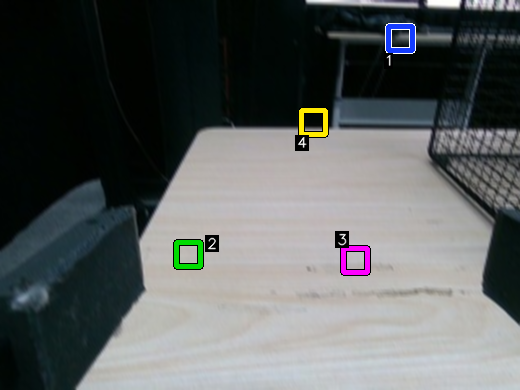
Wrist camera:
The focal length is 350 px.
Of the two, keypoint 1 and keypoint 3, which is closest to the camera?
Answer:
Keypoint 3.
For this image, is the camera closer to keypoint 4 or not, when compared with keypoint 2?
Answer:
No.
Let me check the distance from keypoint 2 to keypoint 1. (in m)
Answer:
1.490 metres.
